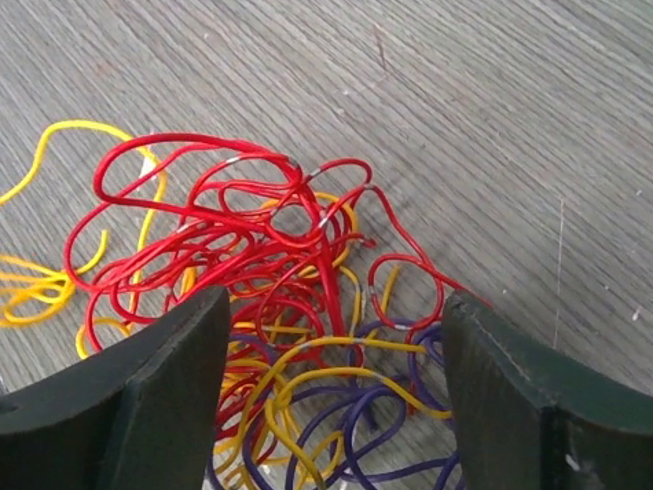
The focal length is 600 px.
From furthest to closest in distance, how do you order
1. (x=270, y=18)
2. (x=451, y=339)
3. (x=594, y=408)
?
(x=270, y=18), (x=451, y=339), (x=594, y=408)

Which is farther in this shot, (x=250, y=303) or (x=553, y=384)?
(x=250, y=303)

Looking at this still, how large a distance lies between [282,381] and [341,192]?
6.1 cm

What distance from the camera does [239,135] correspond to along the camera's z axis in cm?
20.6

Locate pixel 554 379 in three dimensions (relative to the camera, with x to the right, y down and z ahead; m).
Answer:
(0.034, 0.020, 0.087)

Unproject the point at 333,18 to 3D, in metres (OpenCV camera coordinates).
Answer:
(0.002, -0.077, 0.200)

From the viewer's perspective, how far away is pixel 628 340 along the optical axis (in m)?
0.148

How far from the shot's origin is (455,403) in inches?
5.34

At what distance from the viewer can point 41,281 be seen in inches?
9.04

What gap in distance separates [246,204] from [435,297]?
71 mm

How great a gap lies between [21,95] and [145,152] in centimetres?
8.0

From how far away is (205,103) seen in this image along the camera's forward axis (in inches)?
8.45

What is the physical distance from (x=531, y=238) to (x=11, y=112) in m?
0.220

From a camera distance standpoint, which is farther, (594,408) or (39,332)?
(39,332)

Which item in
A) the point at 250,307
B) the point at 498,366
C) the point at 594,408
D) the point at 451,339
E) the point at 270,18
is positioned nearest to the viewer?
the point at 594,408

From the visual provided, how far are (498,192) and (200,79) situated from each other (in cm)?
11.7

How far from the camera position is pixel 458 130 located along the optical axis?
0.176m

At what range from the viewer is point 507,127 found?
0.170m

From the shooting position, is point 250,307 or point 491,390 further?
point 250,307

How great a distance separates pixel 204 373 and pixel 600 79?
130mm

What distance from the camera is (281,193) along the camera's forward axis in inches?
7.17

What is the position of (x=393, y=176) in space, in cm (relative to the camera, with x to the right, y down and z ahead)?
(2.1, -2.1, 18.1)

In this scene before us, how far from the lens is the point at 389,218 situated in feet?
0.588
